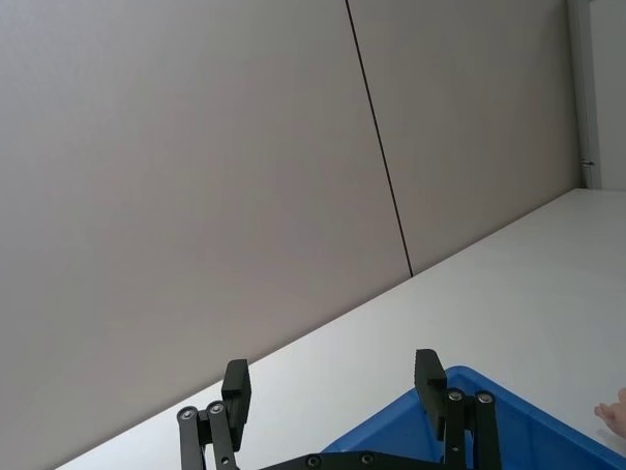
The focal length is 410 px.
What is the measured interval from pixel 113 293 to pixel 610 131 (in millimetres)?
835

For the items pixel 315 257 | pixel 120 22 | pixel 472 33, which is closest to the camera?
pixel 120 22

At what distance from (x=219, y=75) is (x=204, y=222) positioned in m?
0.18

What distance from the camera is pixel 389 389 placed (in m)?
0.43

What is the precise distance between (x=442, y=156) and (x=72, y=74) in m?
0.51

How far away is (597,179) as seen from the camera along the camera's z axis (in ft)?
2.51

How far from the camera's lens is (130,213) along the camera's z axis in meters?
0.46

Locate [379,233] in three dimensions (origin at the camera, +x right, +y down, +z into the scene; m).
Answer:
(0.100, -0.002, 0.619)

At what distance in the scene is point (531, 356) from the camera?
1.377 ft

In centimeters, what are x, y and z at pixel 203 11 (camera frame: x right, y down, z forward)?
(-12.6, -25.5, 46.0)

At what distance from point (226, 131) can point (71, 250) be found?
217mm

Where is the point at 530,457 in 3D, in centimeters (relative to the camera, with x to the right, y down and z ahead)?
(15.3, 15.7, 28.8)

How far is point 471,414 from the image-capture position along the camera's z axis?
15.1cm

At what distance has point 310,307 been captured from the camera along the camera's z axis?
584mm

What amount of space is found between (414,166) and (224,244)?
0.31m

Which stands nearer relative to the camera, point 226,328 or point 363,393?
point 363,393

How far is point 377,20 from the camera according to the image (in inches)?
21.98

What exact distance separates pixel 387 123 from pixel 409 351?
0.32 metres

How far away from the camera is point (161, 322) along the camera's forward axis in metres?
0.49

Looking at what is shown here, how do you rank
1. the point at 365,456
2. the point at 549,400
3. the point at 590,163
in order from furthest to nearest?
1. the point at 590,163
2. the point at 549,400
3. the point at 365,456

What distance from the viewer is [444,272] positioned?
2.078 ft

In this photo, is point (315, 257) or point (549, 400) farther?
point (315, 257)

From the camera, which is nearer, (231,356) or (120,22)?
(120,22)
